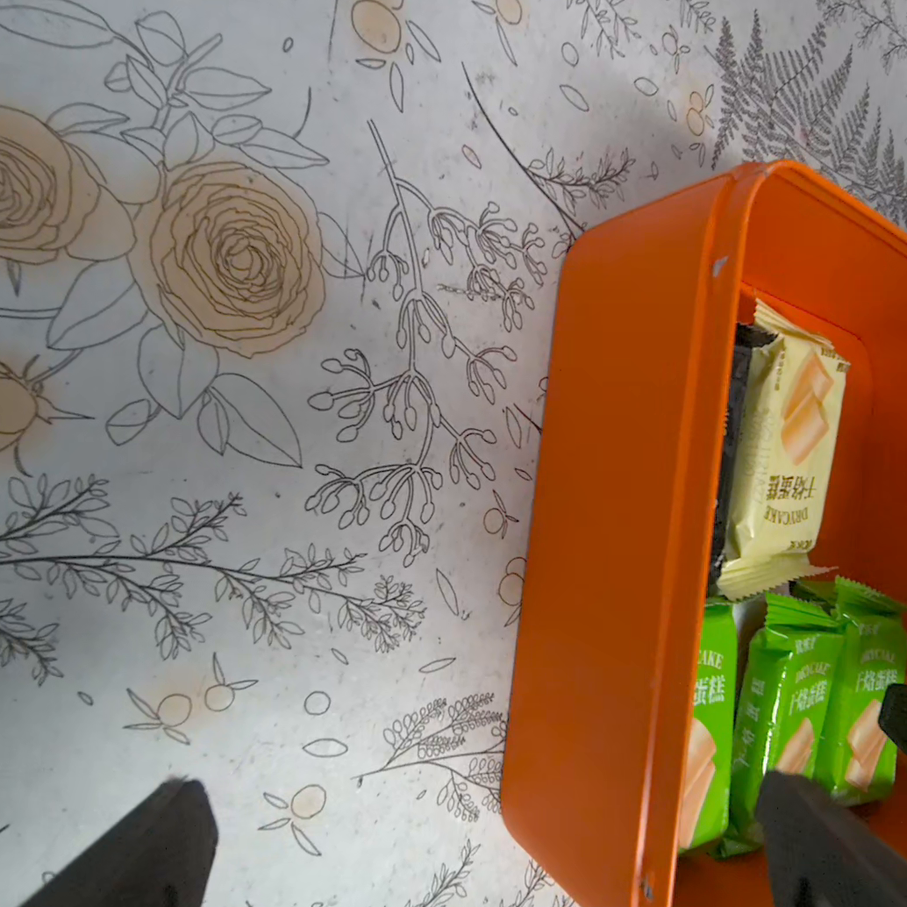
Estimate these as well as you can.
Operator: Give me the side offset to the green cookie packet seen at <857, 751>, measured from the fingertips.
Robot: Right by 14.4 centimeters
Operator: gripper pushed 4.3 centimeters where it points... still short of the green cookie packet seen at <857, 751>? Return a boolean.
Robot: True
Operator: gripper has to go right for the shallow orange plastic storage box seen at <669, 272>? Return a boolean.
Robot: True
Operator: My camera shows the shallow orange plastic storage box; should I move up or down in this frame to point straight at it?
Robot: Up
